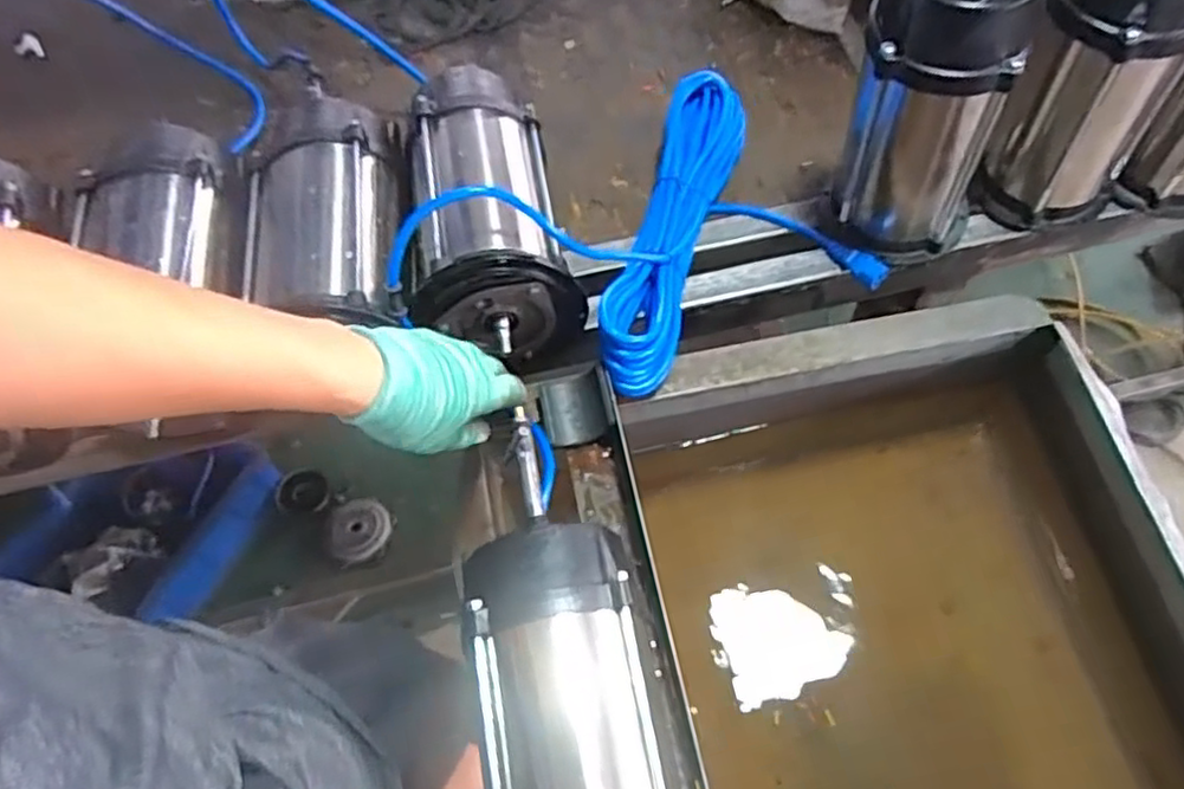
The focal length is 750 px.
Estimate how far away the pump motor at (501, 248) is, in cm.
66.6
